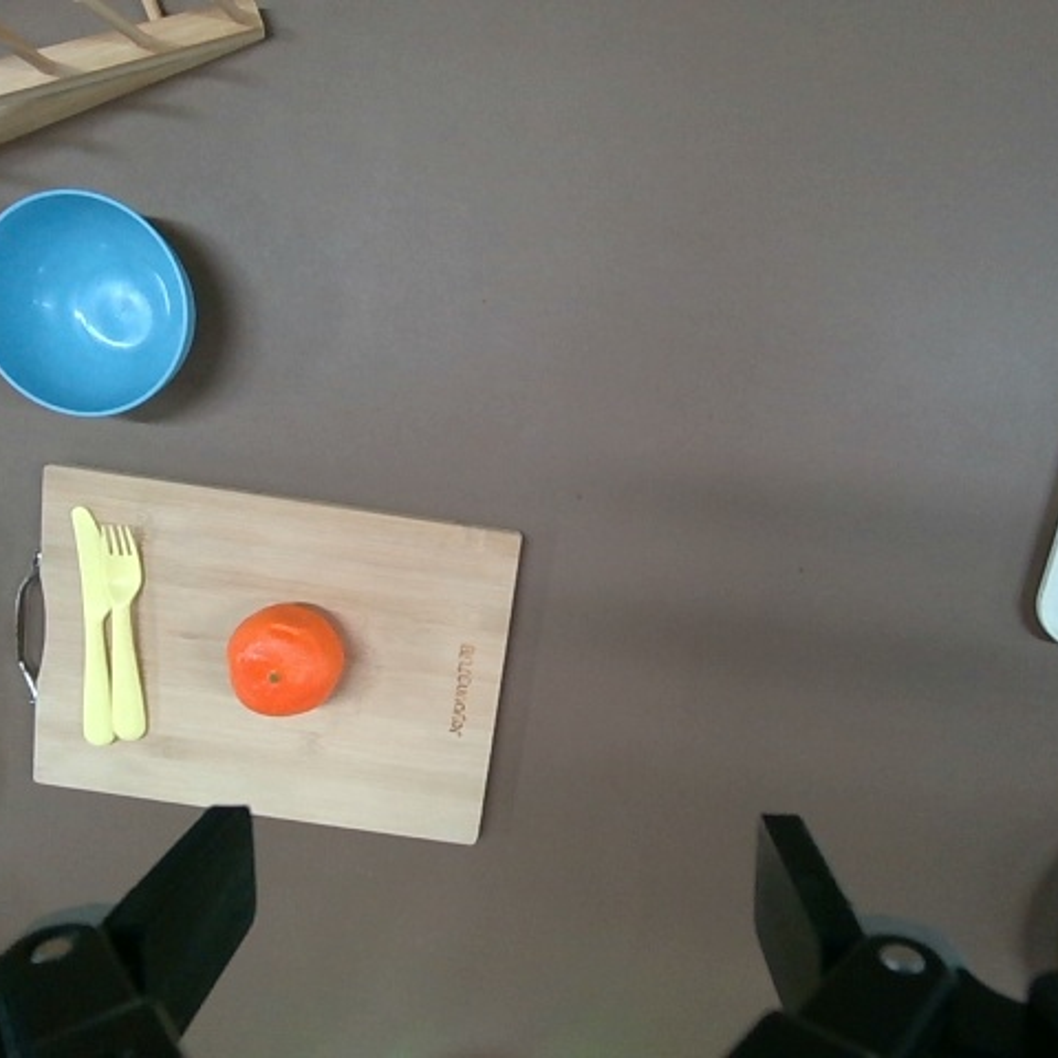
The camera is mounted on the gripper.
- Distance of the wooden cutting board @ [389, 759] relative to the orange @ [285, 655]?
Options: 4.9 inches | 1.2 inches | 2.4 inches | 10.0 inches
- 4.9 inches
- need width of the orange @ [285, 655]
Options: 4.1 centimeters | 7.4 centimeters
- 7.4 centimeters
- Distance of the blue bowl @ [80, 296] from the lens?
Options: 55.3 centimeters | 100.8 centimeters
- 55.3 centimeters
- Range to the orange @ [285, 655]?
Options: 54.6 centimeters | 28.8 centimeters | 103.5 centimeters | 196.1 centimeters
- 54.6 centimeters
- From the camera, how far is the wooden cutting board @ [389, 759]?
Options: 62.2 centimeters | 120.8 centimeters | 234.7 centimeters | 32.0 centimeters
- 62.2 centimeters
